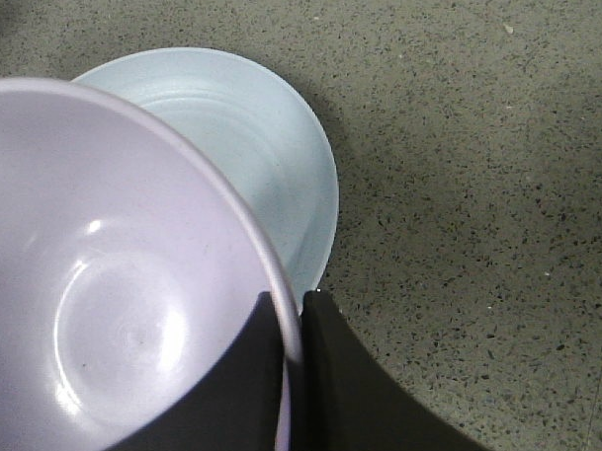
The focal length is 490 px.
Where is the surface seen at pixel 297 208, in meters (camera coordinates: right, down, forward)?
(-0.002, -0.010, 0.278)

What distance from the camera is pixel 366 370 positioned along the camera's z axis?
0.272ft

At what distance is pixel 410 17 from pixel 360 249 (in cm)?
17.1

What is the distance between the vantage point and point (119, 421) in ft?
0.493

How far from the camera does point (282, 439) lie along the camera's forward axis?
0.102 metres

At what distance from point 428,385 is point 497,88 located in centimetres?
18.1

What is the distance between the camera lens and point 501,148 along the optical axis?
28.2 centimetres

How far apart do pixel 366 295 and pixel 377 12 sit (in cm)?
20.1

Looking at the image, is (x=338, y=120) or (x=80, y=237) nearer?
(x=80, y=237)

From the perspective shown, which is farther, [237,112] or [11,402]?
[237,112]

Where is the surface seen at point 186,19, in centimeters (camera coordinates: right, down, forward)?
(-8.6, -15.6, 36.5)

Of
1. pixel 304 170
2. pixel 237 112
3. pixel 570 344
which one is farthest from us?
pixel 237 112

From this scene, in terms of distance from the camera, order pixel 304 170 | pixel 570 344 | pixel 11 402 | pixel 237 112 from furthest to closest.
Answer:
pixel 237 112, pixel 304 170, pixel 570 344, pixel 11 402

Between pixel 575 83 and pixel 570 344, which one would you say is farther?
pixel 575 83

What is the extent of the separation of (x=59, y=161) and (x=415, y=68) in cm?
23.9

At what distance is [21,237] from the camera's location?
0.151 m

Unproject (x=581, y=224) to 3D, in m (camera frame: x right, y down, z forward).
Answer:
(0.146, -0.001, 0.259)

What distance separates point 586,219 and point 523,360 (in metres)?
0.083

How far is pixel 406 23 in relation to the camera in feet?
1.077

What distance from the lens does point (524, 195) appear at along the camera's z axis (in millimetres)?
269

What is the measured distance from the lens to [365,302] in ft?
0.856

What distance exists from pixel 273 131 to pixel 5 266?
177mm

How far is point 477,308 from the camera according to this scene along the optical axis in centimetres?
25.1
